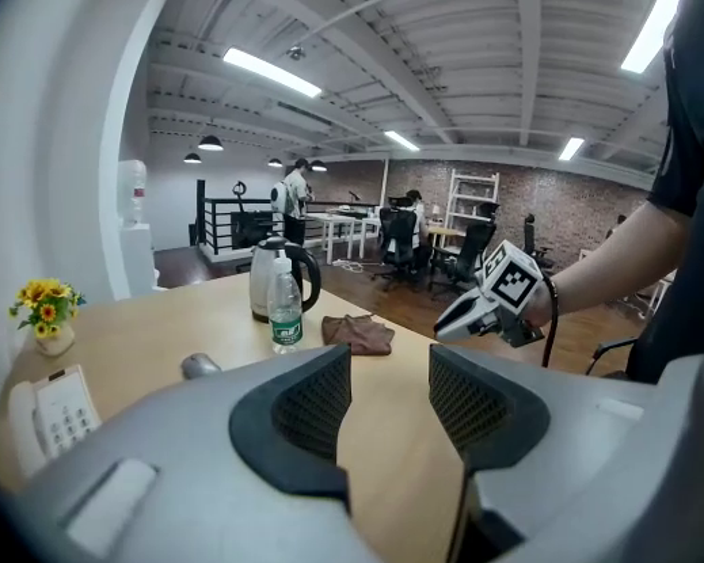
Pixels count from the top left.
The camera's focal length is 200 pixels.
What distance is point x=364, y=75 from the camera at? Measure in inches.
80.9 in.
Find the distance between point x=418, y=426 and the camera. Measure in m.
0.308 m.
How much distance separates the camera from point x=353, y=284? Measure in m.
2.713 m.
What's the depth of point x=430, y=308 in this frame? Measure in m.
2.171 m.
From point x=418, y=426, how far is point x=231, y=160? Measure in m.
6.047 m.
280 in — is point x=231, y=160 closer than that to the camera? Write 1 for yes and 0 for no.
1
